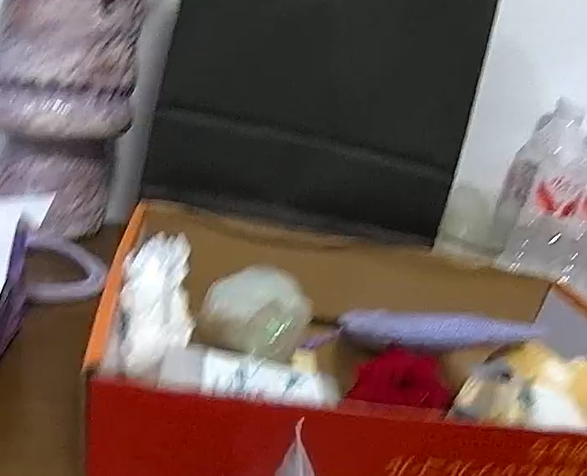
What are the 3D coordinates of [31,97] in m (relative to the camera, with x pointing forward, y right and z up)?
(0.466, -0.210, 0.121)

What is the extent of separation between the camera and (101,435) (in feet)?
0.689

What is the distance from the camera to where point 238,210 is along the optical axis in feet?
1.697

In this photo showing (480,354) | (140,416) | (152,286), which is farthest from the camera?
(480,354)

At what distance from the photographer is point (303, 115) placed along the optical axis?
0.505 meters

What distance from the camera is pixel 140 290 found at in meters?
0.280

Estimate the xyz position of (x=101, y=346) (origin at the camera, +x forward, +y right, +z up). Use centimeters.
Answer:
(22.1, -7.2, -3.9)

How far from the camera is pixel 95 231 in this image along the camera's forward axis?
55.4cm

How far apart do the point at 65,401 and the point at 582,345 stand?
0.356 metres

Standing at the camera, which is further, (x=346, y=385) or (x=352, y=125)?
(x=352, y=125)

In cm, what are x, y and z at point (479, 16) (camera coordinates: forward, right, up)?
(48.2, 15.2, 19.1)

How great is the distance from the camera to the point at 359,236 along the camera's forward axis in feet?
1.749

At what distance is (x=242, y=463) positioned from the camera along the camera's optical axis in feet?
0.725

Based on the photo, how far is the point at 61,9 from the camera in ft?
1.470

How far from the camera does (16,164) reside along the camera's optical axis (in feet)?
1.646

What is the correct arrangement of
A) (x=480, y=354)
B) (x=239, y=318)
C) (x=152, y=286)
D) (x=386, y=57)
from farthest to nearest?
1. (x=386, y=57)
2. (x=239, y=318)
3. (x=480, y=354)
4. (x=152, y=286)

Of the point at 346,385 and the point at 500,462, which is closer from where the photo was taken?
the point at 500,462

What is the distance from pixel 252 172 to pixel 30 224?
0.229 metres

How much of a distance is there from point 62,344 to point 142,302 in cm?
11.0

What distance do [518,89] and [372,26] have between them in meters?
0.217

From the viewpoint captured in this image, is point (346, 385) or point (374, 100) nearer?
point (346, 385)

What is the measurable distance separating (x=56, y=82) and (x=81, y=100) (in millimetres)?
27

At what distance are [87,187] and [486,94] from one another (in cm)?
40.6
